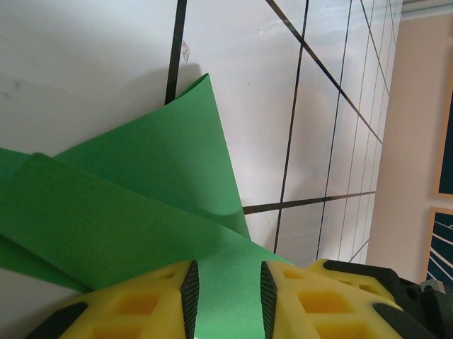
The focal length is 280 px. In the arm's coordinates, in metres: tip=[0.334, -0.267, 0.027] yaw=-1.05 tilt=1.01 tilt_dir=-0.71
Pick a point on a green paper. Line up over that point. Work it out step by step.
Green paper: pixel (106, 234)
Where the gripper would land: (203, 263)
Error right in the image ≈ -0.033 m
Error up in the image ≈ 0.021 m
Image right, in the arm's axes = (cos(yaw), sin(yaw)) = (cos(-1.05), sin(-1.05)) = (0.498, -0.867)
Image up, in the arm's axes = (-sin(yaw), cos(yaw)) = (0.867, 0.498)
Move = error right × image right + error up × image up = -0.033 × (0.498, -0.867) + 0.021 × (0.867, 0.498) = (0.002, 0.039) m
Target = tip + move = (0.334, -0.267) + (0.002, 0.039) = (0.336, -0.228) m
Distance to move = √(0.002² + 0.039²) = 0.039 m
Lined up already (within 0.02 m)? 0.039 ≥ 0.02, so no
